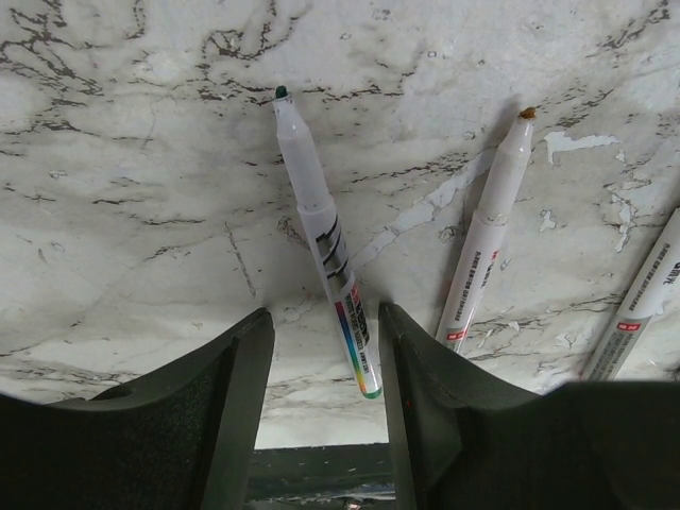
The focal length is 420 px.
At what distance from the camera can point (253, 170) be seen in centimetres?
11.0

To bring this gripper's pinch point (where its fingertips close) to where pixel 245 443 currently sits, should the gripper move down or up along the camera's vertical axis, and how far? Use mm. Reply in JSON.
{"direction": "down", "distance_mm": 28}

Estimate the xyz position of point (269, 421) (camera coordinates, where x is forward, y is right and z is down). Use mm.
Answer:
(203, -36, 78)

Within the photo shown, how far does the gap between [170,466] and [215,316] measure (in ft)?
0.299

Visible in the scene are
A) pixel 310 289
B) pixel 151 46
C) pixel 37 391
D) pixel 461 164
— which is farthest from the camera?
pixel 37 391

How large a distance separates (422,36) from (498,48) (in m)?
0.018

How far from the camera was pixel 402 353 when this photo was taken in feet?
0.329

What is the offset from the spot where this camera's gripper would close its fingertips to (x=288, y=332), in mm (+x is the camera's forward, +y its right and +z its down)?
(7, -14, 8)

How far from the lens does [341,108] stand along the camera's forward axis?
0.099 metres

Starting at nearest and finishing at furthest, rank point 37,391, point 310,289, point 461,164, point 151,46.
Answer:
point 151,46, point 461,164, point 310,289, point 37,391

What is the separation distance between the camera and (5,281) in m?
0.133

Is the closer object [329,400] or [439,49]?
[439,49]

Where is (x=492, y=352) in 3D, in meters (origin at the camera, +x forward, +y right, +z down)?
(0.171, 0.061, 0.038)

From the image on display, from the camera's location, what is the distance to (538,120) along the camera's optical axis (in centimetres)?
10.3

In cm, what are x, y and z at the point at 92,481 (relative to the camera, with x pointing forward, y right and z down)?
(4.7, -2.9, 2.5)

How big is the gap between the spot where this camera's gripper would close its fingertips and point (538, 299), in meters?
0.077

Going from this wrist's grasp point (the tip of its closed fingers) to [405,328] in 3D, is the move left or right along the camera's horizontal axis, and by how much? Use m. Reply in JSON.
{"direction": "right", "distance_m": 0.024}

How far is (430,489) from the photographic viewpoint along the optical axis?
69 mm

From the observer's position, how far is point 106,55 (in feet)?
0.292

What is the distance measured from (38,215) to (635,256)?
184 millimetres

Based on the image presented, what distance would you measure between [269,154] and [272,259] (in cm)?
3.7

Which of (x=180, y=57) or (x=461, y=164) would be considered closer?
(x=180, y=57)

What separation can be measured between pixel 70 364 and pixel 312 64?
15.1 centimetres

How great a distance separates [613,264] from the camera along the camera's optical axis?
0.139m

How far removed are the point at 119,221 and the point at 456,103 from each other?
0.097 m

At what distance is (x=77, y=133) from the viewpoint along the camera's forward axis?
3.96 inches

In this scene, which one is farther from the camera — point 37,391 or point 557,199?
point 37,391
